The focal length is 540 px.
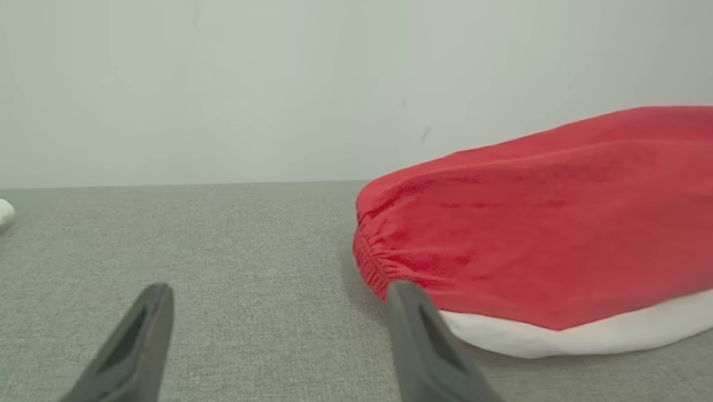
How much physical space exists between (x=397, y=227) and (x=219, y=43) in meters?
0.392

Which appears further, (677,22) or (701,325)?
(677,22)

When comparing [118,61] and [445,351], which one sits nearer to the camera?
[445,351]

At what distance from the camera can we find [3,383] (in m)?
0.221

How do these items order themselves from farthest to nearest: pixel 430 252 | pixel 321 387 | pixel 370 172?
1. pixel 370 172
2. pixel 430 252
3. pixel 321 387

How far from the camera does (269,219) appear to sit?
15.69 inches

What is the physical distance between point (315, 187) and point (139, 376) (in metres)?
0.406

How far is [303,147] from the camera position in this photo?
657 mm

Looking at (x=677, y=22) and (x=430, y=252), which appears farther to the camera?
(x=677, y=22)

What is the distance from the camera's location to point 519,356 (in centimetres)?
27.4

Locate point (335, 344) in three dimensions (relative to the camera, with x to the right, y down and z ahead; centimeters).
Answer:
(-1.0, 7.3, 26.7)

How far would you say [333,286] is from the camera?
0.314 metres

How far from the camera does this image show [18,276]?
303 mm

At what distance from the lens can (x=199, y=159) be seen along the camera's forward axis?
0.632 metres

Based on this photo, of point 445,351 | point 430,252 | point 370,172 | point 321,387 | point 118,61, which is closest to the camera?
point 445,351

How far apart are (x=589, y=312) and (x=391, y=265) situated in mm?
105

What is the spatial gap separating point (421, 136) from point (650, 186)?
0.382 meters

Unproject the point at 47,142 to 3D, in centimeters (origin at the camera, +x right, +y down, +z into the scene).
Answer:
(-35.3, -7.1, 58.6)

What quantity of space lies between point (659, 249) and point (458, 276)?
10.6 cm

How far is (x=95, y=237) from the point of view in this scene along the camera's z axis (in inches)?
13.99

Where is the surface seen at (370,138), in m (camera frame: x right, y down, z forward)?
(0.016, -0.074, 0.672)

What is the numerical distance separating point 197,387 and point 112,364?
168mm

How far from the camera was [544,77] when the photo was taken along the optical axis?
2.282 ft
